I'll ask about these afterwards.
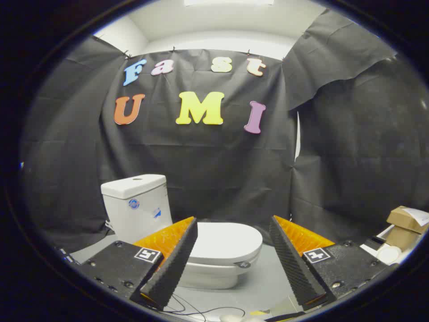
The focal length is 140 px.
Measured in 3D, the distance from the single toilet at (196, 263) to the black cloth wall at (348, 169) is 0.842 m.
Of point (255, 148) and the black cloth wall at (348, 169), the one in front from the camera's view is the black cloth wall at (348, 169).
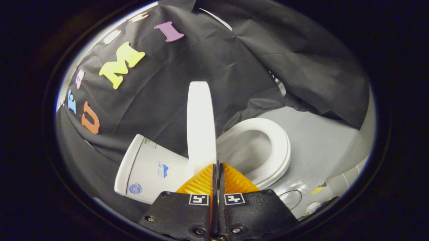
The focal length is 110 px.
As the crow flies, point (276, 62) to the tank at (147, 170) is 1.013 m.
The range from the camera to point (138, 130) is 0.778 m.
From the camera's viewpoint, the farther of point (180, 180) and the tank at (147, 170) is point (180, 180).
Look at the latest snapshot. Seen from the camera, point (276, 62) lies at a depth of 0.566 m.
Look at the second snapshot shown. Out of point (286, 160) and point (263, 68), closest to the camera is point (286, 160).
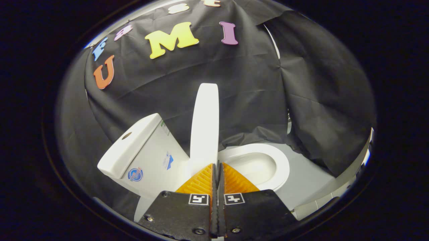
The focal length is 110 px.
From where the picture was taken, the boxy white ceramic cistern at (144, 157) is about 0.231 m away.
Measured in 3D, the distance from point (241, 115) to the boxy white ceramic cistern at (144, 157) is 0.945 m.
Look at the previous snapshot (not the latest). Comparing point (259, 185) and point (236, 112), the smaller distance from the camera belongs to point (259, 185).
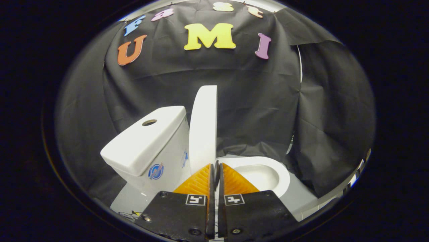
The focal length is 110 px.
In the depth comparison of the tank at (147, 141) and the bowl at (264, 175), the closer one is the tank.
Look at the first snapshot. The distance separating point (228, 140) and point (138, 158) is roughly 0.774 m.
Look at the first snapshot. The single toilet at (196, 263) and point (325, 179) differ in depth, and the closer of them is the single toilet at (196, 263).
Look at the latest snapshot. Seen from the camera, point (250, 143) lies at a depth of 1.141 m.
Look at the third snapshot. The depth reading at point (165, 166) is 0.315 m.
